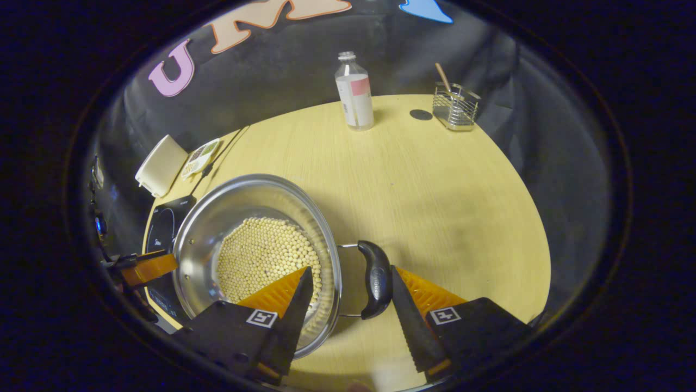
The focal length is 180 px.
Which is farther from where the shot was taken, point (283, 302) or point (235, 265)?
point (235, 265)

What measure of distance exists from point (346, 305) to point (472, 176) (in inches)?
12.09

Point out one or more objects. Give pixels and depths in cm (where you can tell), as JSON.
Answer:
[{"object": "pot", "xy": [228, 207], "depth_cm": 22.1}, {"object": "bottle", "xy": [354, 92], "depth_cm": 26.2}, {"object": "wire holder", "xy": [455, 105]}]

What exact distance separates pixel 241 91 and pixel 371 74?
1.261 ft

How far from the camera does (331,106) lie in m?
0.435

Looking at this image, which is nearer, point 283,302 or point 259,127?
point 283,302

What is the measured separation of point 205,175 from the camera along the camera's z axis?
12.88 inches

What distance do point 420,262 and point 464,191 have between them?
0.496ft

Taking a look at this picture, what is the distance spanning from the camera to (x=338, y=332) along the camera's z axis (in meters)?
0.159

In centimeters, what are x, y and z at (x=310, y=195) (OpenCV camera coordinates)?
(-6.4, -1.1, 27.9)

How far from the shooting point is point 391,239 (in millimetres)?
221

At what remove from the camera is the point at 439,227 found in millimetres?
217

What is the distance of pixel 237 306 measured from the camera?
6.6 cm

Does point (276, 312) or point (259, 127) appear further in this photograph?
point (259, 127)

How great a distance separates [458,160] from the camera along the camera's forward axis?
27.3cm

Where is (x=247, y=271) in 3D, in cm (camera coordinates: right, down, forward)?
(-15.2, 11.9, 20.7)

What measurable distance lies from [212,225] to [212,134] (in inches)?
18.76

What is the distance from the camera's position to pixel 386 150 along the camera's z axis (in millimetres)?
308
